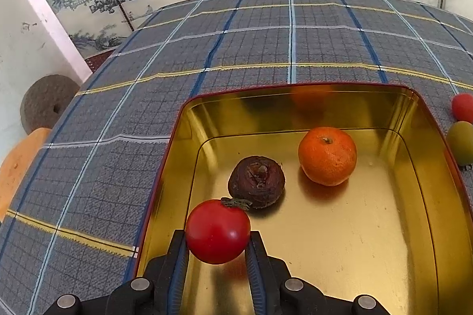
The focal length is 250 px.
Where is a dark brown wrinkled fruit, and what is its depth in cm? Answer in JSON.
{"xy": [255, 180], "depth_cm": 15.5}
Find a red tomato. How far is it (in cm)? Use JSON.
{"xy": [217, 238], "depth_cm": 10.4}
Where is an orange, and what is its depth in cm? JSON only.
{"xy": [327, 155], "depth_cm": 14.0}
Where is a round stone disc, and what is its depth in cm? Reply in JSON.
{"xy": [47, 103], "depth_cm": 118.1}
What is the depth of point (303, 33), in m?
0.281
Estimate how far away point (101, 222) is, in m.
0.196
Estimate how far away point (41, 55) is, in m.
1.144
